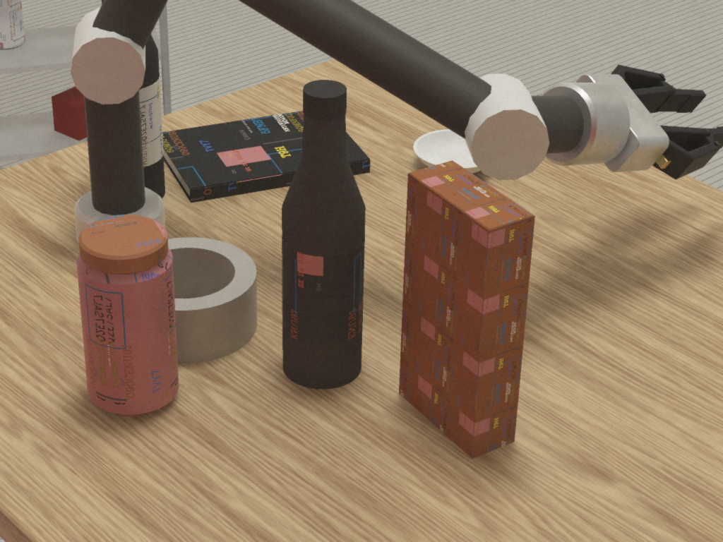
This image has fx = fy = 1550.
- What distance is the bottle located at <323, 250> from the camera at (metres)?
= 1.10
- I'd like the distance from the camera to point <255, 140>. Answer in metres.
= 1.48
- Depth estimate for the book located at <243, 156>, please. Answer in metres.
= 1.45
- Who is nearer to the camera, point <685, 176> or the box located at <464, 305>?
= box located at <464, 305>
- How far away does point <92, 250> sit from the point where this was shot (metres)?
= 1.06
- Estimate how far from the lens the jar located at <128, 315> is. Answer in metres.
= 1.07
